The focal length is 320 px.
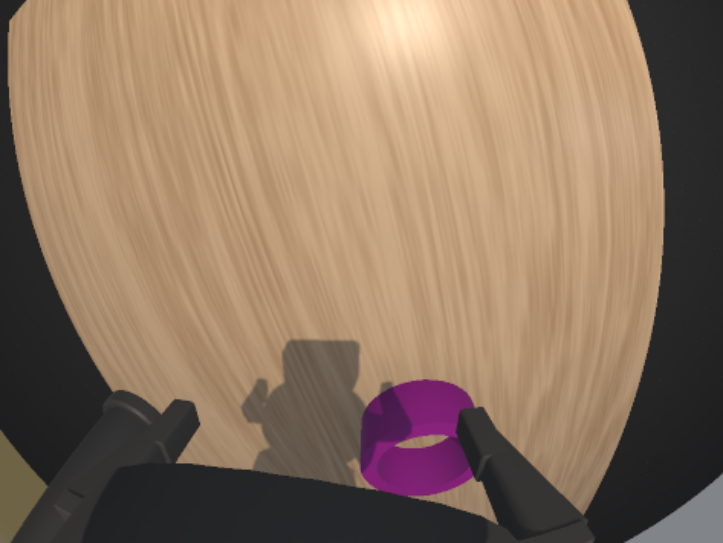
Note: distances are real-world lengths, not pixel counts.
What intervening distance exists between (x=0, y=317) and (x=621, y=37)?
2494mm

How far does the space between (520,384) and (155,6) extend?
423 millimetres

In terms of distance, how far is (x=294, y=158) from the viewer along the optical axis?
188mm

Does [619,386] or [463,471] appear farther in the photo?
[619,386]

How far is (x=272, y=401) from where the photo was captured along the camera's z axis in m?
0.256

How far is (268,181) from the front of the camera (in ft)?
0.633

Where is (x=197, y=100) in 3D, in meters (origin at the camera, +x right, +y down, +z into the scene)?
(-0.108, -0.113, 0.174)

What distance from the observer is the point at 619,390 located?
25.3 cm

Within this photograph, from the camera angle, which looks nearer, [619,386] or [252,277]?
[252,277]

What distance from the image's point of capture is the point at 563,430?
270mm

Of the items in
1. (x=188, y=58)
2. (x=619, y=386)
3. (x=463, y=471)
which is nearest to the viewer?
(x=188, y=58)

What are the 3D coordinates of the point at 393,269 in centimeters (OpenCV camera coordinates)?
(2.1, -0.1, 21.2)

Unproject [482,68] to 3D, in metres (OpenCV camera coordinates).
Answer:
(0.075, -0.126, 0.164)

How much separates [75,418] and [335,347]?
6.815 ft

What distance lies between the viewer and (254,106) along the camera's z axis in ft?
0.578

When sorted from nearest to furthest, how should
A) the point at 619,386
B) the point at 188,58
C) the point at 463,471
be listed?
the point at 188,58
the point at 463,471
the point at 619,386

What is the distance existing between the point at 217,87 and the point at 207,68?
18 mm

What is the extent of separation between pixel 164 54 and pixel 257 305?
0.646 feet

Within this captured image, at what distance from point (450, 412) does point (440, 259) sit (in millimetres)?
109

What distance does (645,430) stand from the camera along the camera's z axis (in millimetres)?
1145

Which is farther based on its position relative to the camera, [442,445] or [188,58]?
[442,445]

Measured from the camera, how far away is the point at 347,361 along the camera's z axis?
23.8cm

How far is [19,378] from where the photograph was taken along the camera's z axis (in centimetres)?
117.8
